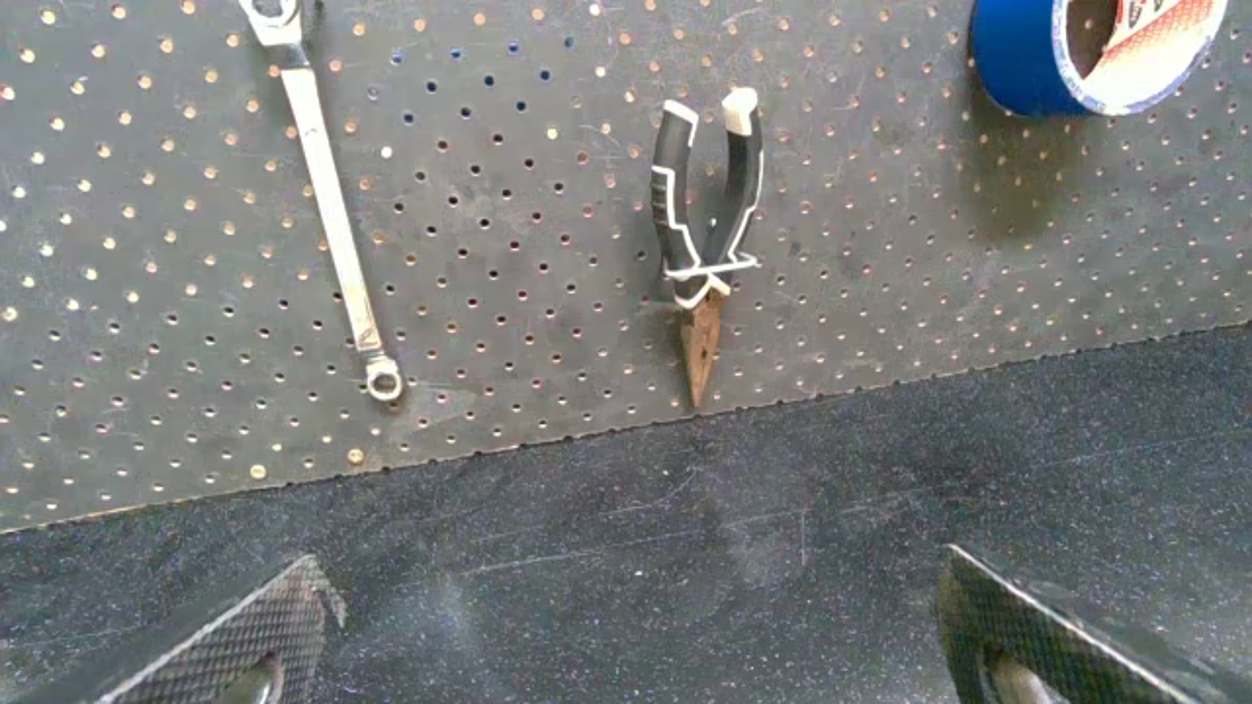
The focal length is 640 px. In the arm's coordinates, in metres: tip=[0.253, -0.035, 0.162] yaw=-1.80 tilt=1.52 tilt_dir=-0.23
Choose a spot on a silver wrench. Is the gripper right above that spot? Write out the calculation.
Silver wrench: pixel (335, 196)
Spot straight below the gripper: below the image
Error right in the image: about -0.141 m
Error up in the image: about 0.213 m
Image right, in the arm's axes = (cos(yaw), sin(yaw)) = (cos(-1.80), sin(-1.80)) = (-0.227, -0.974)
Image up, in the arm's axes = (-sin(yaw), cos(yaw)) = (0.974, -0.227)
Move = error right * image right + error up * image up = -0.141 * (-0.227, -0.974) + 0.213 * (0.974, -0.227) = (0.239, 0.089) m
Target = tip + move = (0.253, -0.035) + (0.239, 0.089) = (0.492, 0.054) m
Distance to move = sqrt(0.239^2 + 0.089^2) = 0.255 m
Lined up (within 0.02 m)? 0.255 >= 0.02, so no
